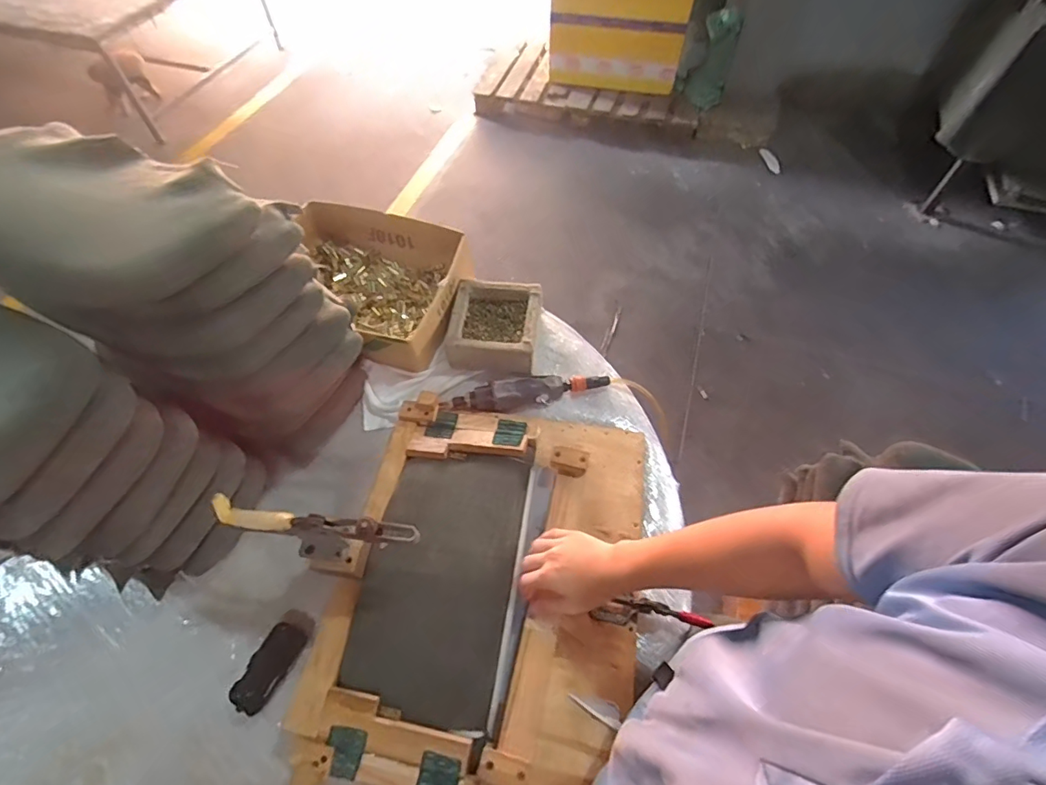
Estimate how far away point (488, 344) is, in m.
0.900
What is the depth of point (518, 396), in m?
0.853
